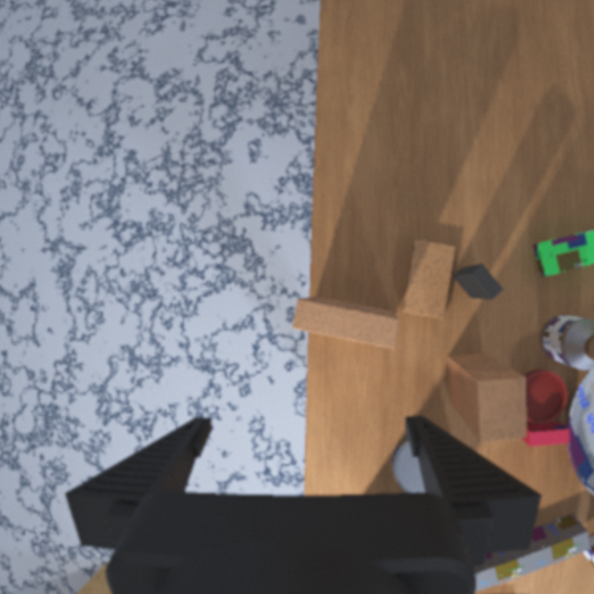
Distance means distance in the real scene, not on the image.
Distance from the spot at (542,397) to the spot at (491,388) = 225 millimetres
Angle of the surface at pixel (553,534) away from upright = 0 degrees
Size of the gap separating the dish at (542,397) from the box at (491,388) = 39 millimetres
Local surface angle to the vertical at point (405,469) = 89 degrees
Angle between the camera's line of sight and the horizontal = 82 degrees
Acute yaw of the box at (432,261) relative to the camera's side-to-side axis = 80 degrees
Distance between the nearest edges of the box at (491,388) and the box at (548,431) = 65 millimetres
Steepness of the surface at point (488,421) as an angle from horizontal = 1 degree
